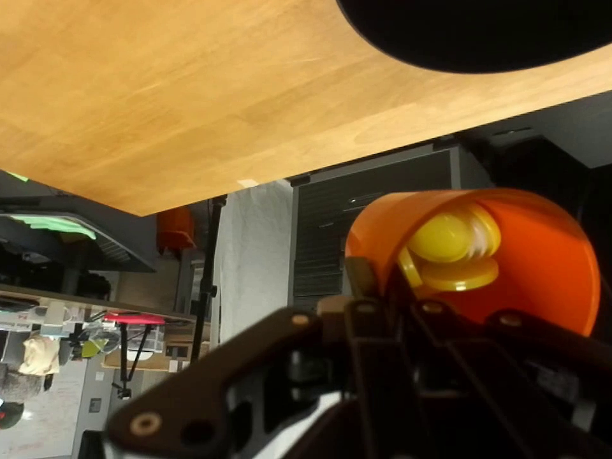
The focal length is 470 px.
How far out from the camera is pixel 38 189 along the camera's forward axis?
64.90 inches

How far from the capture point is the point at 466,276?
0.636 ft

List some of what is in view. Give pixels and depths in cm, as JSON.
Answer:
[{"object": "orange cup", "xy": [550, 268], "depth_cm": 18.6}, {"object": "bowl", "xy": [499, 38], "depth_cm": 26.9}]

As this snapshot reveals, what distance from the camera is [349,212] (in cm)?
176.9

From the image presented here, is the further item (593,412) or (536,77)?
(536,77)

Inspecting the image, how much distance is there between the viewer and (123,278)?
9.445ft

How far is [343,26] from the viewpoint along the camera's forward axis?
0.33 meters

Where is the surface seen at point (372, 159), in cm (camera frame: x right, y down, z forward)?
(25.5, -26.9, 182.0)

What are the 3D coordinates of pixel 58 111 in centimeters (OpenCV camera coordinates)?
(-24.9, -11.9, 46.0)

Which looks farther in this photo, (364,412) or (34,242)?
(34,242)

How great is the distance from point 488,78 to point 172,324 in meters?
2.18

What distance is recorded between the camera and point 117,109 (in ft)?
1.49

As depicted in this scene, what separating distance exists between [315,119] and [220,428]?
392 mm

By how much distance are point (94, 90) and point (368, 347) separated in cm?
41.4

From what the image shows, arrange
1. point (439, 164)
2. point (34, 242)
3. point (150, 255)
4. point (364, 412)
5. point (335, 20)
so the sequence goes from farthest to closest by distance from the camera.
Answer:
point (150, 255), point (34, 242), point (439, 164), point (335, 20), point (364, 412)

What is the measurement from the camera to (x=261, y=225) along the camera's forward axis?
1.88 m

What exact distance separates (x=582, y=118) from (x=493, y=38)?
0.80 m

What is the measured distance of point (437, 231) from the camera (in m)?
0.19
